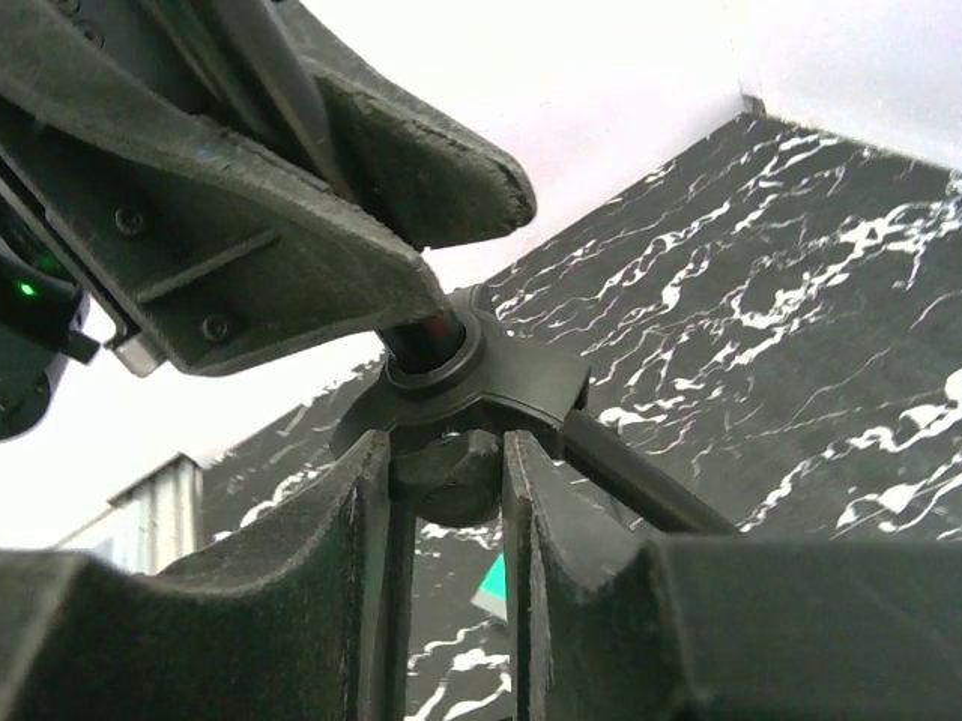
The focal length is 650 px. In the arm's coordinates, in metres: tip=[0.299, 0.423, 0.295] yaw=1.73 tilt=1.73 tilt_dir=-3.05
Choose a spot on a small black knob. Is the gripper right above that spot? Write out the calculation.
Small black knob: at (448, 472)
Spot straight below the gripper: (446, 444)
Gap right in the image ~ 0.002 m
Gap up in the image ~ -0.011 m
Image right, in the arm's axes = (cos(yaw), sin(yaw)) = (cos(1.73), sin(1.73)) = (-0.159, 0.987)
Image up, in the arm's axes = (-sin(yaw), cos(yaw)) = (-0.987, -0.159)
Move = gap right * image right + gap up * image up = 0.002 * (-0.159, 0.987) + (-0.011) * (-0.987, -0.159) = (0.011, 0.004) m
Goal = tip + move = (0.299, 0.423) + (0.011, 0.004) = (0.310, 0.427) m
Distance to move = sqrt(0.011**2 + 0.004**2) = 0.012 m
Lined up (within 0.02 m)? 0.012 < 0.02, so yes
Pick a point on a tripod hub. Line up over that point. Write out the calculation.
Tripod hub: at (480, 383)
Spot straight below the gripper: (446, 444)
Gap right in the image ~ 0.012 m
Gap up in the image ~ 0.010 m
Image right, in the arm's axes = (cos(yaw), sin(yaw)) = (cos(1.73), sin(1.73)) = (-0.159, 0.987)
Image up, in the arm's axes = (-sin(yaw), cos(yaw)) = (-0.987, -0.159)
Move = gap right * image right + gap up * image up = 0.012 * (-0.159, 0.987) + 0.010 * (-0.987, -0.159) = (-0.012, 0.010) m
Goal = tip + move = (0.299, 0.423) + (-0.012, 0.010) = (0.287, 0.433) m
Distance to move = sqrt((-0.012)**2 + 0.010**2) = 0.016 m
Already lined up (within 0.02 m)? 0.016 < 0.02, so yes
